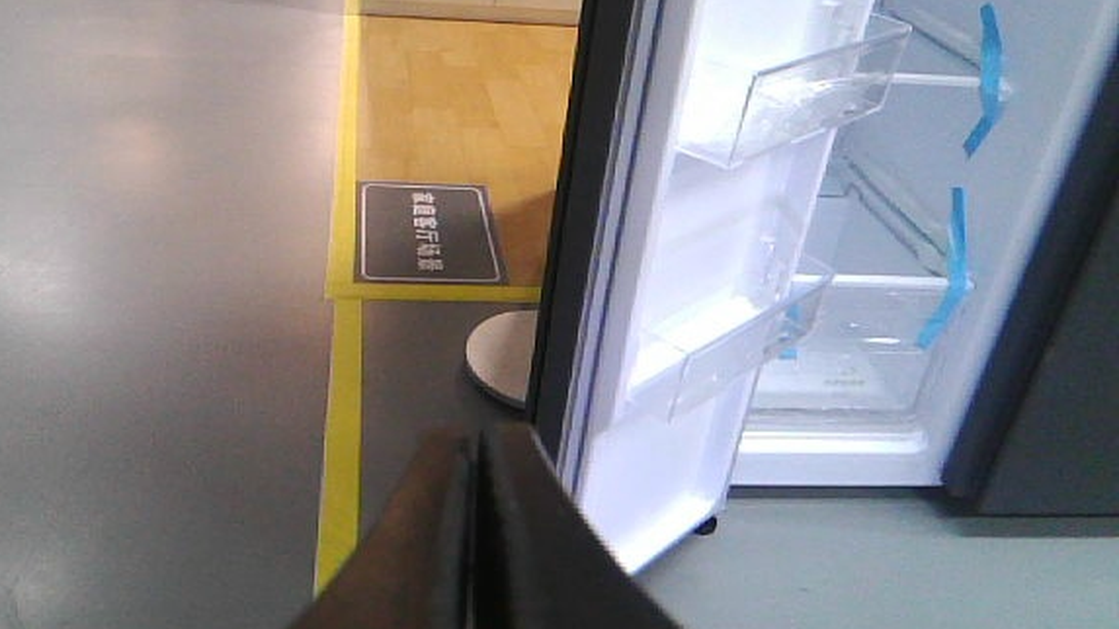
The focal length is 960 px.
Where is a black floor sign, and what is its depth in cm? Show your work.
Pixel: (422, 233)
Endpoints: (359, 230), (494, 235)
Size in pixels = √((494 - 359)² + (235 - 230)²) = 135 px
Actual size ≈ 29.2 cm
Distance from the camera = focal length × actual size / size in pixels = 960 × 29.2 / 135 = 207.6 cm
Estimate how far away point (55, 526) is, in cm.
130.2
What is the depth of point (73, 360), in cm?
161.6
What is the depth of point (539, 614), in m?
0.076
